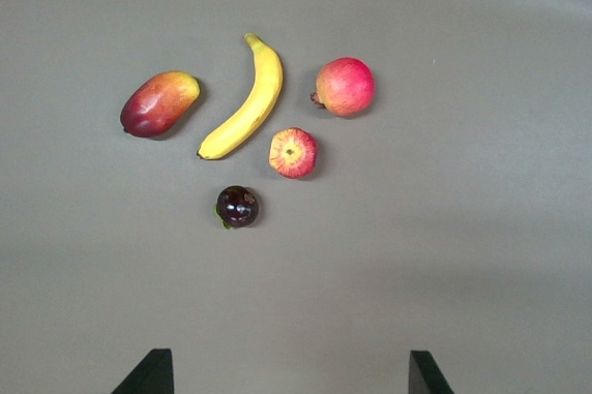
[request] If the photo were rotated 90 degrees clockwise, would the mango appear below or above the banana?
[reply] above
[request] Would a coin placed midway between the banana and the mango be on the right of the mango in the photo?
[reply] yes
